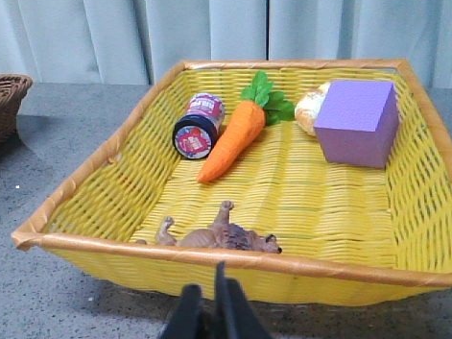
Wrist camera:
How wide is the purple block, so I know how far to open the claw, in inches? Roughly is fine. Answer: My estimate is 3 inches.
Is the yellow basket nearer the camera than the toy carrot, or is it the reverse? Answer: Pretty sure it's the yellow basket.
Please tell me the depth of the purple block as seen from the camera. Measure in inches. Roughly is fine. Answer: Approximately 17 inches.
